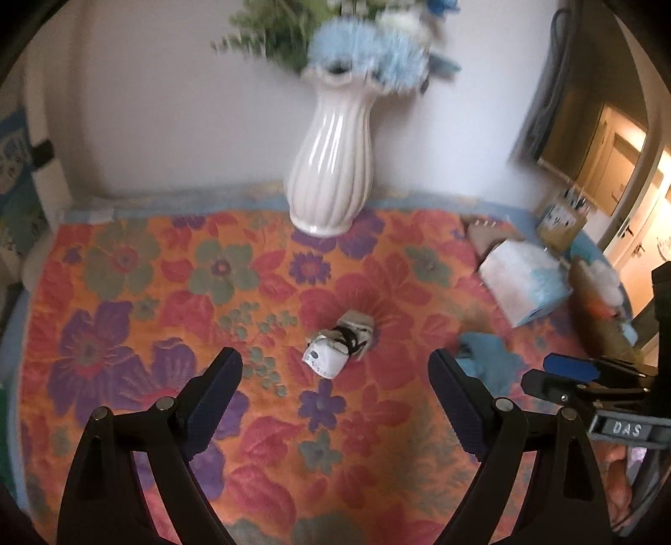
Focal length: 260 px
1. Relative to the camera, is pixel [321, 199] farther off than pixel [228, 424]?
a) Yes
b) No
a) Yes
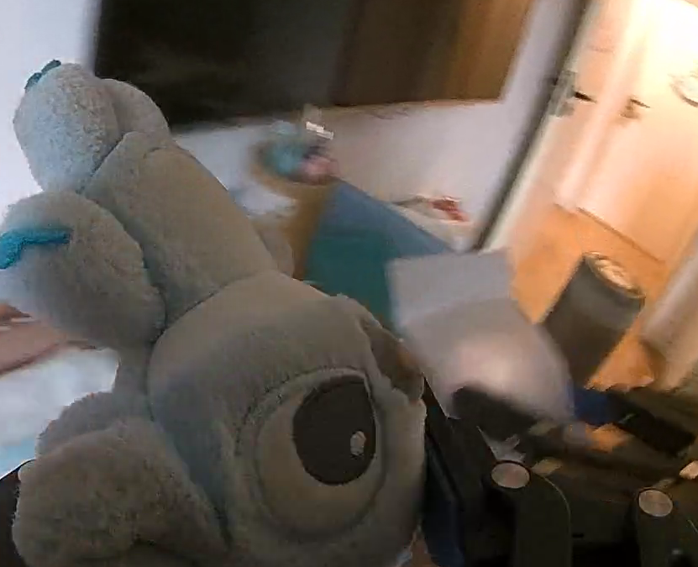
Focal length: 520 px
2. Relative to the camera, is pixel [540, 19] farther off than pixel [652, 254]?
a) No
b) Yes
a) No
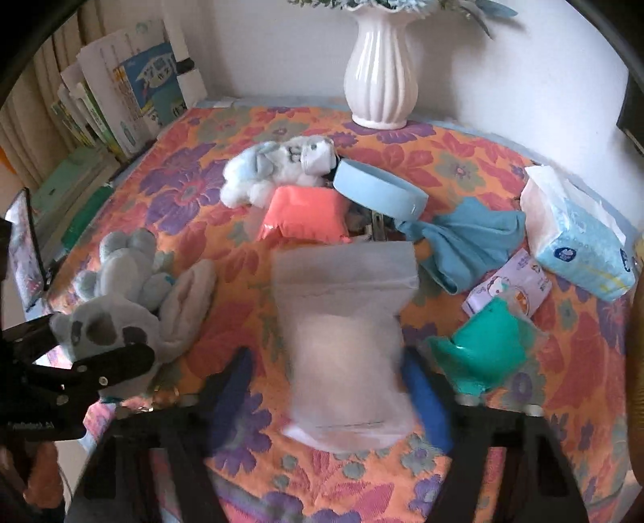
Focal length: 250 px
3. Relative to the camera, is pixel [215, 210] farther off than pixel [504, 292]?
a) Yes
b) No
a) Yes
